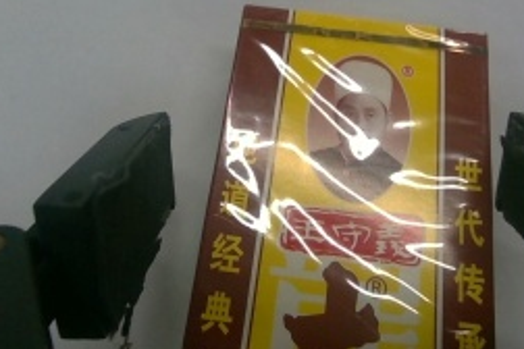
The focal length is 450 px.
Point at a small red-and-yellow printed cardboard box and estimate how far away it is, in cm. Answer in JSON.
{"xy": [344, 264], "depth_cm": 8.9}
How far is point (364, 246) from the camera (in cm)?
9.1
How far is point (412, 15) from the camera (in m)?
0.137
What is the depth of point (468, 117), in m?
0.100
